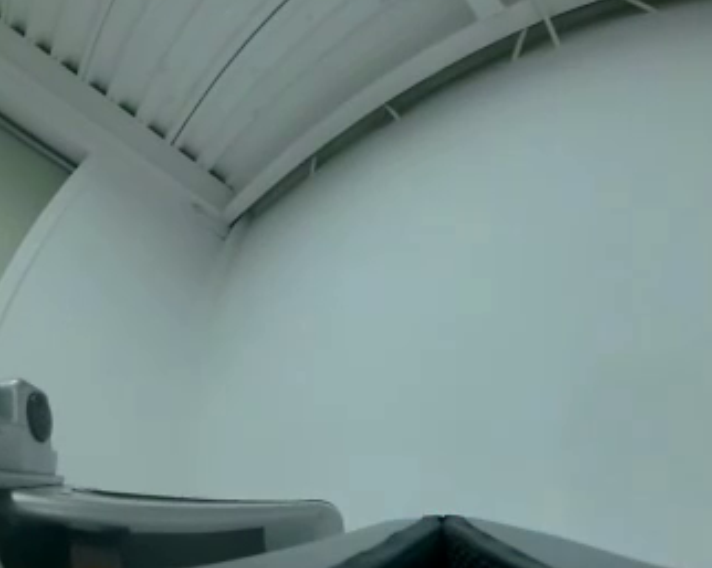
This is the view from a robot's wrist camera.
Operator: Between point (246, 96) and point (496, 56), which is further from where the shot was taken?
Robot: Point (246, 96).
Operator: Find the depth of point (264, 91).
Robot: Roughly 1.55 m.
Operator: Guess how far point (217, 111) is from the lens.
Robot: Roughly 1.68 m.
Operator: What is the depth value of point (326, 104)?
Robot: Roughly 1.53 m.
